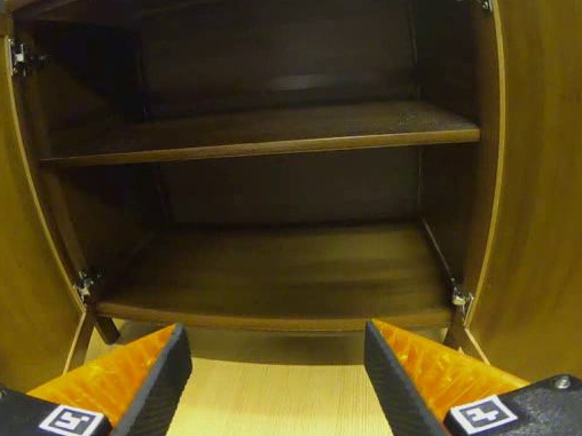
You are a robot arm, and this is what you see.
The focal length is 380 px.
Operator: Give the range difference of the spot at pixel 380,52 relative to the spot at pixel 313,375. Report lengths in mm. No need to be exact. Leave out the unit.
Robot: 79
Operator: From the camera, how far is the spot at pixel 437,287, in mm? No need to be exact. Leave out the unit.
Robot: 497
Operator: The spot at pixel 473,55 is how far from the camera, in mm? No need to be exact. Leave out the unit.
Robot: 310
Operator: Along the viewing direction, how far away is the spot at pixel 215,316, in mm? No need to be exact. Leave out the unit.
Robot: 488
Operator: Is the spot at pixel 563,251 nearer the camera than the spot at pixel 314,41, or is it the reverse?
Robot: spot at pixel 563,251
